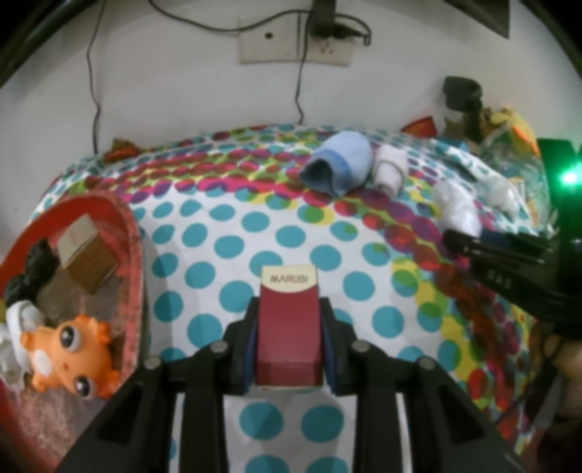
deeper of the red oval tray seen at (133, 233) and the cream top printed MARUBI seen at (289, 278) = the red oval tray
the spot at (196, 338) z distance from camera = 12.7 cm
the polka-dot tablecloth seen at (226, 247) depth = 17.5 cm
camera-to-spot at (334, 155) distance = 19.3 cm
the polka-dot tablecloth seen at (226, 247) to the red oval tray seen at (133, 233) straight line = 7.6 cm
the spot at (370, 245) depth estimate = 18.0 cm
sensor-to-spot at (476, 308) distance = 13.9 cm
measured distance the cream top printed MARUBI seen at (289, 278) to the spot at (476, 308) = 16.9 cm
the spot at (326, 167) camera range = 21.6 cm
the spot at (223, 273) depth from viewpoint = 16.0 cm
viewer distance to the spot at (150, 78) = 21.7 cm
